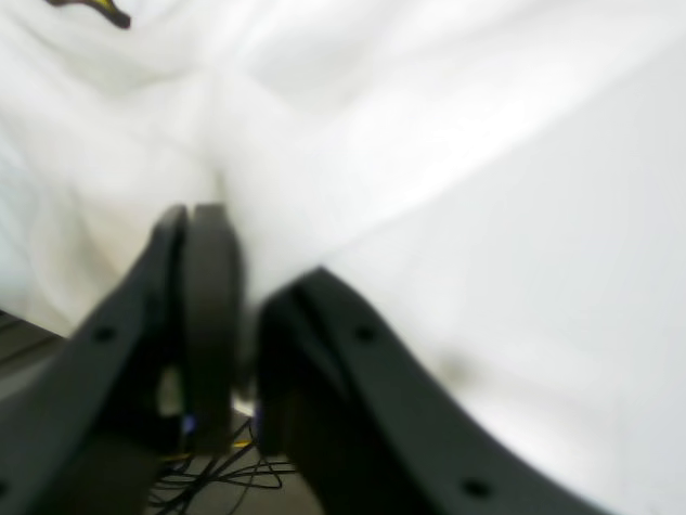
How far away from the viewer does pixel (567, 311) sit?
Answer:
155 millimeters.
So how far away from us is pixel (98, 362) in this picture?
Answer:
74 millimeters.
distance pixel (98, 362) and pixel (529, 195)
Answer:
111 millimeters.
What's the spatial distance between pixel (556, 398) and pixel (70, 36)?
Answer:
165 millimeters.
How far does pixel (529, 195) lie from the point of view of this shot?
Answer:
151 millimeters.
